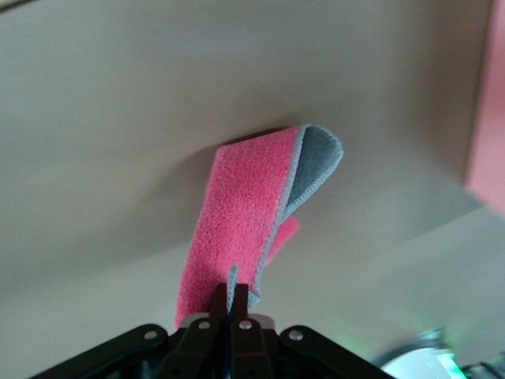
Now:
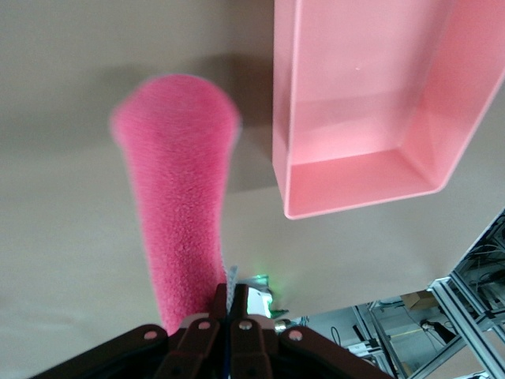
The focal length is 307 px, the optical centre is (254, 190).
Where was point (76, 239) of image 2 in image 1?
hidden
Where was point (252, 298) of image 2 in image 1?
[435, 363]
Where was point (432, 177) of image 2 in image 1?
out of view
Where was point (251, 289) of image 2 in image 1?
[424, 349]
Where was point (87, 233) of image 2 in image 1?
hidden
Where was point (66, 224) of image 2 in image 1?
hidden
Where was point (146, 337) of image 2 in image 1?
on the gripper
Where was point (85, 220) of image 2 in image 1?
hidden
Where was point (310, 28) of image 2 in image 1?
out of view
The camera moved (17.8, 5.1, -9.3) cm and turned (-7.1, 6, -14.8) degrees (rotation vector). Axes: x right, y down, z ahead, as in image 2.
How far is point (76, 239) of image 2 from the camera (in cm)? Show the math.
Match in image 1: hidden, so can't triangulate
Estimated depth: about 49.2 cm
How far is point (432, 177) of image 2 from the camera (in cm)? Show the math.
Match in image 1: out of view, so can't triangulate
Estimated depth: about 44.7 cm
